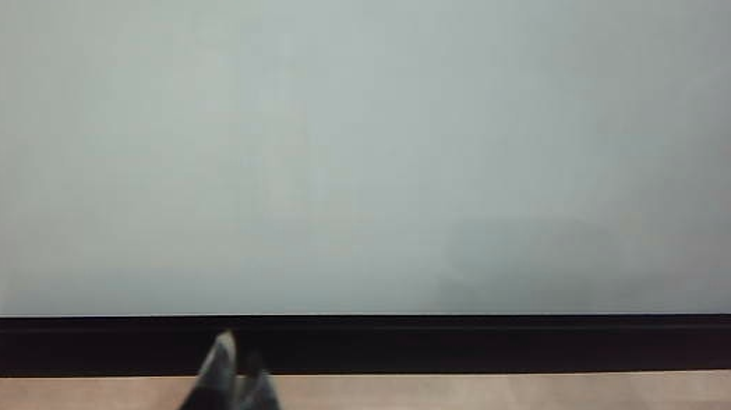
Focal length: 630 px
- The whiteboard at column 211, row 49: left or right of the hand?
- Left.
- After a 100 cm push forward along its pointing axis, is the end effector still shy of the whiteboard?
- Nope.
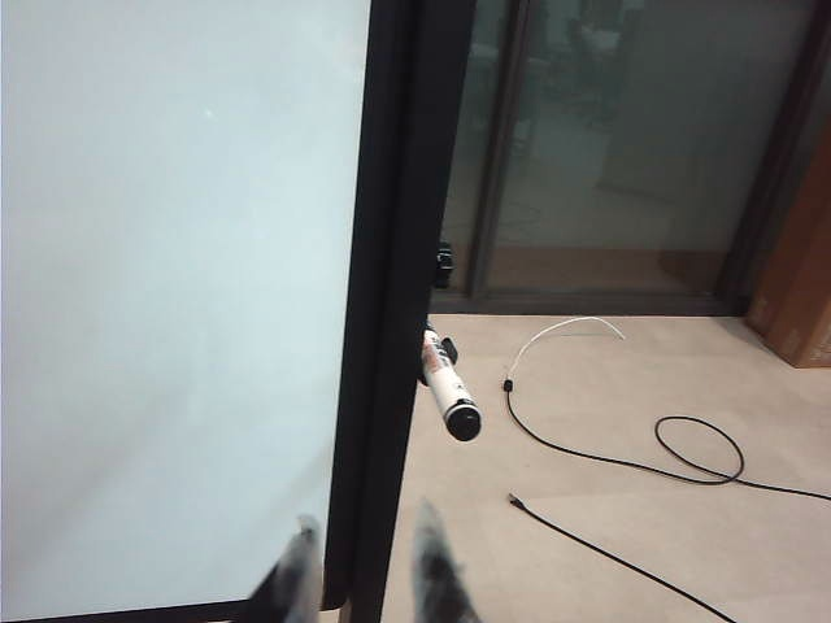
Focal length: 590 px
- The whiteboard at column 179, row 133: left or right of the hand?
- Left.
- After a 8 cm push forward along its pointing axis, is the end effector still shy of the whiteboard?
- Yep.
